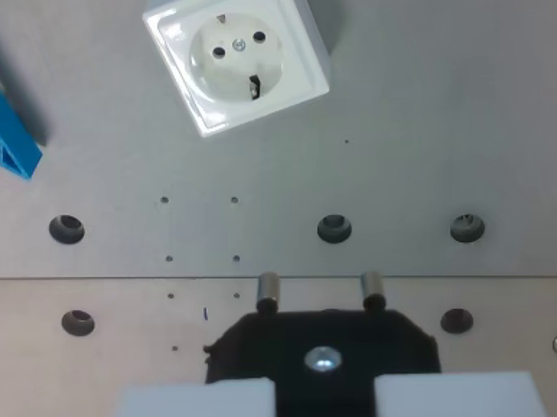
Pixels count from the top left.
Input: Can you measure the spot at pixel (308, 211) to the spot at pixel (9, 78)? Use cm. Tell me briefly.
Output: Around 16.0 centimetres.
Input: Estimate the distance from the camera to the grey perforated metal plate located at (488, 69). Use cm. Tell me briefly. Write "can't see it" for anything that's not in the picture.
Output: That's 41.5 centimetres.
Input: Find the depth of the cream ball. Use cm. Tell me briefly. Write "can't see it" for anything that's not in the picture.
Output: can't see it
